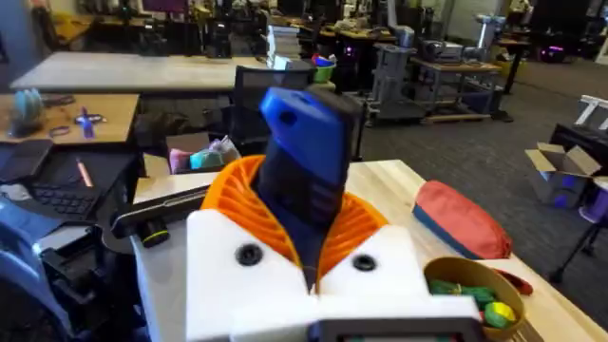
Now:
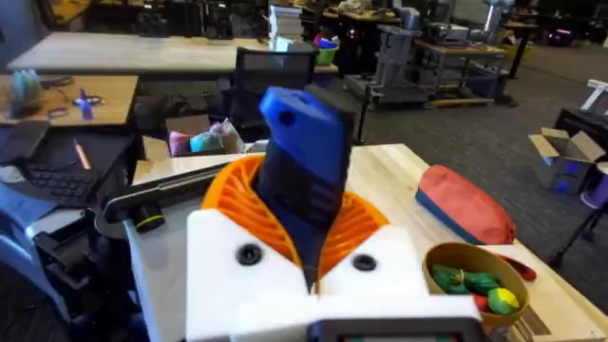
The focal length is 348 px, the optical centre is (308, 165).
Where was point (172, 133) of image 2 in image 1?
[172, 150]
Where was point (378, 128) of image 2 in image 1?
[376, 144]
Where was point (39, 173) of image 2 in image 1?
[42, 191]
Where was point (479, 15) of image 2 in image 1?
[472, 33]
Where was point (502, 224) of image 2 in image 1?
[498, 239]
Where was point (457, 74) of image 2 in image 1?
[453, 90]
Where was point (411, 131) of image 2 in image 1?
[409, 147]
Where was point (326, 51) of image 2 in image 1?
[323, 69]
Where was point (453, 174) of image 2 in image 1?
[449, 189]
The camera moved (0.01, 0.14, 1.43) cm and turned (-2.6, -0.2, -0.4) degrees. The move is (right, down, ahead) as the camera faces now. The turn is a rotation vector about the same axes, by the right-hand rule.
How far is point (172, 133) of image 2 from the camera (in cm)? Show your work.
Same point in image 1: (172, 150)
Lens distortion: small
Corrected for the turn = (172, 150) rotated by (2.6, 0.2, 0.4) degrees = (173, 133)
Parallax in x = 173 − 172 = 1 px, too small to triangulate
Estimated depth ≈ 107.3 cm
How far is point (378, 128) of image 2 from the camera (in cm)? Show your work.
Same point in image 1: (376, 144)
Lens distortion: small
Corrected for the turn = (376, 144) rotated by (2.6, 0.2, 0.4) degrees = (378, 129)
Parallax in y = 129 − 128 = 1 px, too small to triangulate
Estimated depth ≈ 357.6 cm
